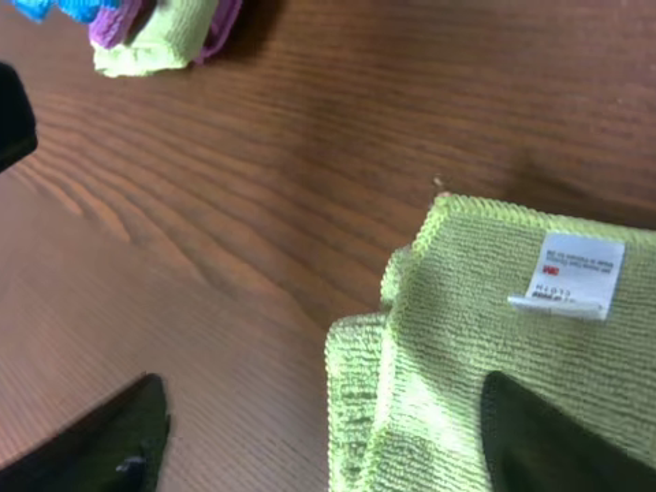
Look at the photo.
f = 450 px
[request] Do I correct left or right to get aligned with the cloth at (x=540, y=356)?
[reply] right
